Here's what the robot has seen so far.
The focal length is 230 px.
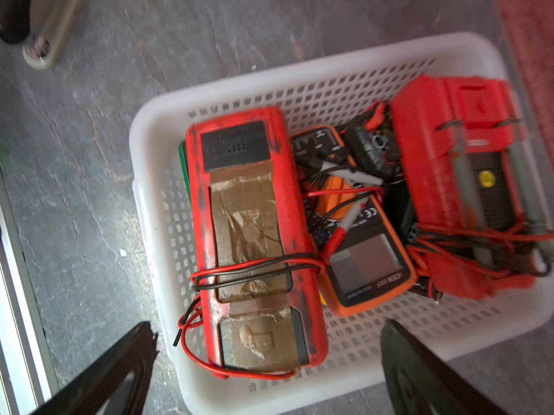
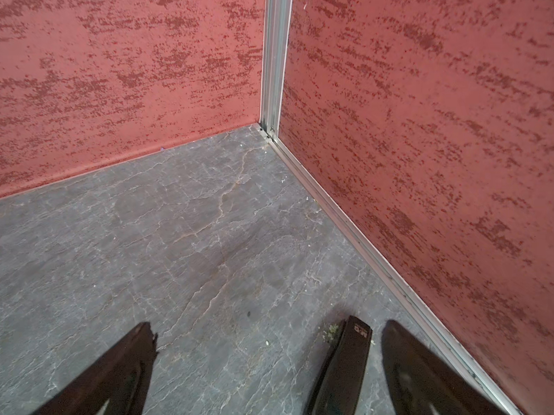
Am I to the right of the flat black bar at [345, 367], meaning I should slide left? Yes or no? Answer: no
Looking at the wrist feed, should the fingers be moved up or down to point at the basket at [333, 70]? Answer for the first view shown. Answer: up
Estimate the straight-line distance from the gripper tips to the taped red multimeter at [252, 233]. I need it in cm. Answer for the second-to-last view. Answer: approximately 7.9 cm
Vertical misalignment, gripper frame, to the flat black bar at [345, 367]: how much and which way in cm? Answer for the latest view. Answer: 13.9 cm down
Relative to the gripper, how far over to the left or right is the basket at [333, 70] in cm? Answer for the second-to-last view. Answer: 5.9 cm to the right
